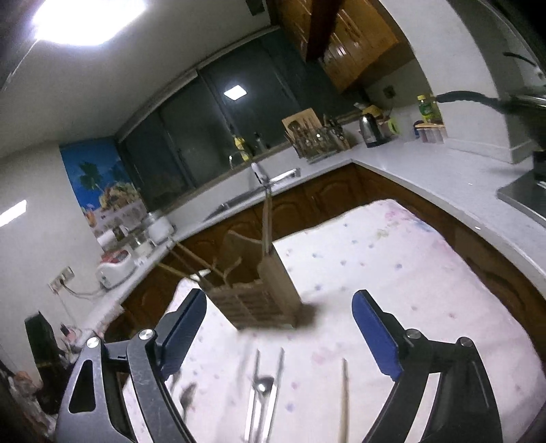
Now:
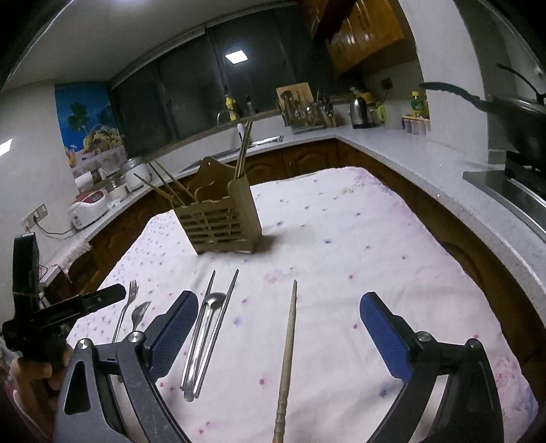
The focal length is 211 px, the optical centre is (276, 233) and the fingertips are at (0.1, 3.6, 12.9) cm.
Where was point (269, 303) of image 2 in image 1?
[320, 386]
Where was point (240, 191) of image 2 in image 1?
[271, 269]
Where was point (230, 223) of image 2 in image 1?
[267, 304]
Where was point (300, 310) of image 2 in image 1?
[352, 391]
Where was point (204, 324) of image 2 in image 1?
[257, 410]
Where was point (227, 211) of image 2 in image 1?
[262, 294]
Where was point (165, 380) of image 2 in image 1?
out of view
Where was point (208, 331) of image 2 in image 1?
[263, 417]
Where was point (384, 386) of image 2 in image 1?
out of view
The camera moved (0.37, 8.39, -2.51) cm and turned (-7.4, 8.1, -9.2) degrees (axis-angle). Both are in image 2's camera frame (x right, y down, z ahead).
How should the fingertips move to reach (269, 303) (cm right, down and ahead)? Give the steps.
Match in image 1: (320, 386)
Lens distortion: too large to triangulate
Estimated depth ≈ 27.7 cm
Right of the camera ≈ -0.9 cm
Down from the camera ≈ 9.6 cm
From the fingertips = (right, down, depth) - fingertips = (-0.9, 9.6, 27.7) - (0.1, 3.6, 12.9) = (-1.0, 6.0, 14.8) cm
Between the fingers? no
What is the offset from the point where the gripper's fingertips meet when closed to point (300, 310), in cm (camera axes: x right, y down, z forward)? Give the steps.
Match in image 1: (352, 391)
Lens distortion: too large to triangulate
Estimated depth ≈ 25.4 cm
Right of the camera ≈ 3.1 cm
Down from the camera ≈ 9.8 cm
From the fingertips = (right, down, depth) - fingertips = (3.1, 9.8, 25.4) - (0.1, 3.6, 12.9) = (3.0, 6.2, 12.5) cm
Between the fingers? no
